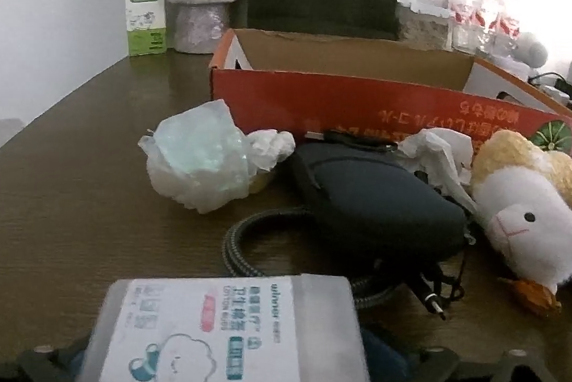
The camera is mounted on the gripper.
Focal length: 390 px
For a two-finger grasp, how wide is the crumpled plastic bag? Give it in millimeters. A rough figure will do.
The width across the crumpled plastic bag works out to 59 mm.
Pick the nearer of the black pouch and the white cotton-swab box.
Looking at the black pouch and the white cotton-swab box, what sits nearer the lens is the white cotton-swab box.
